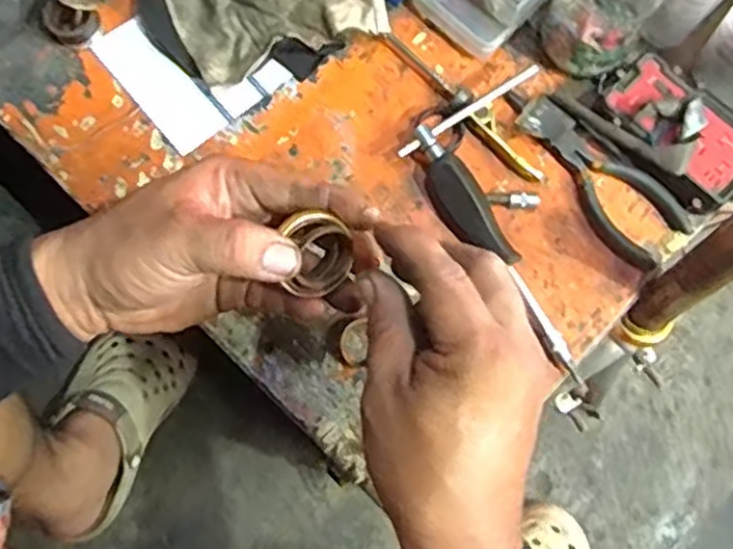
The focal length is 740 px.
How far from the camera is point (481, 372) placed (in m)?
0.30

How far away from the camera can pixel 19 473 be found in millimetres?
641

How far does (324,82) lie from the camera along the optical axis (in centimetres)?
52.1

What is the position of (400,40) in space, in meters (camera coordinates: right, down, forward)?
(0.024, -0.166, 0.526)

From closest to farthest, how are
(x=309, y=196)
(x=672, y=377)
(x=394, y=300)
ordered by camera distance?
(x=394, y=300)
(x=309, y=196)
(x=672, y=377)

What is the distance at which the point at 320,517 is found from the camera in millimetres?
902

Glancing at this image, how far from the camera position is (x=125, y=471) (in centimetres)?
85.7

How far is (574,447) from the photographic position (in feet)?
3.09

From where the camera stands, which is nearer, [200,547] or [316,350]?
[316,350]

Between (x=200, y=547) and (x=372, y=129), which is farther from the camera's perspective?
(x=200, y=547)

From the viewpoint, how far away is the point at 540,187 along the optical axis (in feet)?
1.64

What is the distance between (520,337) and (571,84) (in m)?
0.27

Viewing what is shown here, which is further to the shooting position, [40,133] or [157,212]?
[40,133]

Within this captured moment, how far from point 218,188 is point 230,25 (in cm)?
19.6

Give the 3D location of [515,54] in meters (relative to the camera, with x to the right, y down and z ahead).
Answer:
(0.107, -0.158, 0.530)

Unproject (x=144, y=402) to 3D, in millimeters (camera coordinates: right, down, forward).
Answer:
(-260, 150, 868)

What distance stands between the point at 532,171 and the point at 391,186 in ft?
0.31

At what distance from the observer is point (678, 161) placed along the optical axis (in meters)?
0.47

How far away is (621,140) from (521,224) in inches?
3.36

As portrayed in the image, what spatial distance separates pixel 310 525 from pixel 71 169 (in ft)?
1.84

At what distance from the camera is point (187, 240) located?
34.3 centimetres

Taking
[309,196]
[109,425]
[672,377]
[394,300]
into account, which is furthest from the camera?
[672,377]

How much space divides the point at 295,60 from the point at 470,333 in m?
0.29
